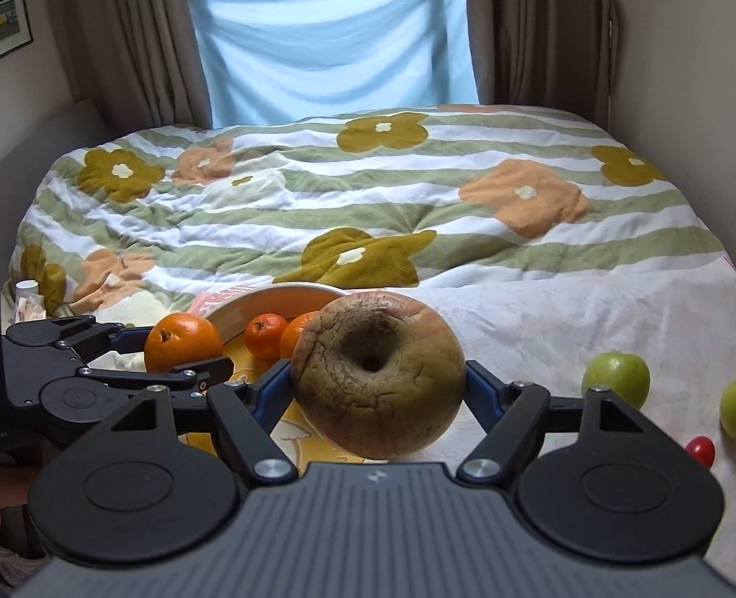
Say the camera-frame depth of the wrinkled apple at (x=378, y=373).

11.4 cm

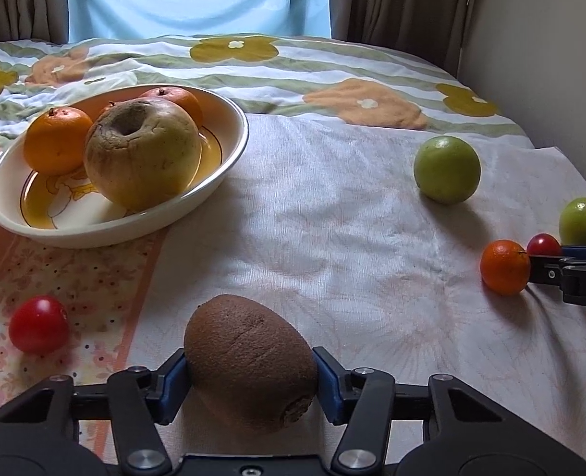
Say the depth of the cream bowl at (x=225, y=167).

20.5 cm

